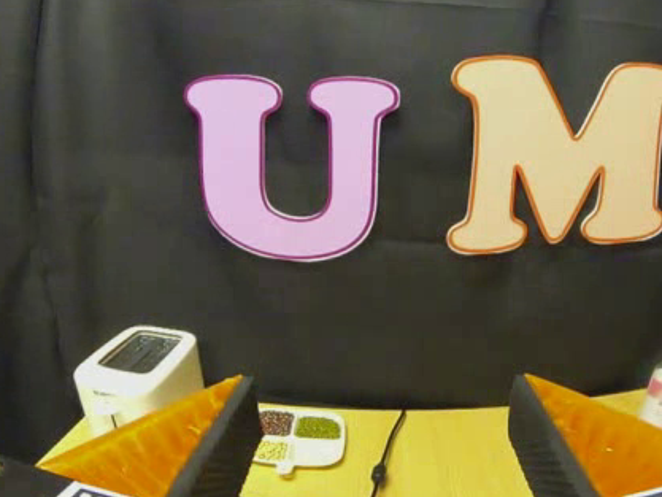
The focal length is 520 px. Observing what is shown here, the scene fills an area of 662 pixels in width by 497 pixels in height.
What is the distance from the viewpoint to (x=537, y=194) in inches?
25.73

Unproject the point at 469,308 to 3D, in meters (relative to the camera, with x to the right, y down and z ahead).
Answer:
(0.201, 0.107, 0.733)

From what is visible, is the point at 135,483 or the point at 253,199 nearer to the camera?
the point at 135,483

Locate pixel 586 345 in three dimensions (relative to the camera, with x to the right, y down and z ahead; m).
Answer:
(0.399, 0.194, 0.733)

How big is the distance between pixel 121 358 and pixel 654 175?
2.656 feet

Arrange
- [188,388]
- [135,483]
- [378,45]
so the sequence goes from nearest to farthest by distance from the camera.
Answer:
[135,483] < [378,45] < [188,388]

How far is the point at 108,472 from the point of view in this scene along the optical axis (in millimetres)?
98

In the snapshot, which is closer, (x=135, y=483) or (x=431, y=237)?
(x=135, y=483)

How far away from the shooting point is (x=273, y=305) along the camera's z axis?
2.503 feet

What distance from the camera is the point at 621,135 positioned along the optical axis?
0.612 metres

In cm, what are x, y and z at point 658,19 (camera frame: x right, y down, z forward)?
(47.8, -36.0, 55.5)

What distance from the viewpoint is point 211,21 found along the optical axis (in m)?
0.643

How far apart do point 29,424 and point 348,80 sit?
873 mm

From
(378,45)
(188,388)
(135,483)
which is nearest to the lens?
(135,483)

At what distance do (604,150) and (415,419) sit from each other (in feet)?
1.804

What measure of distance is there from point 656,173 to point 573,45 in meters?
0.248

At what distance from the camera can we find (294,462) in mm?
653

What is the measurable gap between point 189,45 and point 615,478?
2.420 feet

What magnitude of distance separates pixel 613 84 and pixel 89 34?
0.802 metres

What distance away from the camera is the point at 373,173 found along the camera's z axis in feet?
2.225

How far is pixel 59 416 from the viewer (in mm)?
826

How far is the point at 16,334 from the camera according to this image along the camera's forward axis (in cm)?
74.7
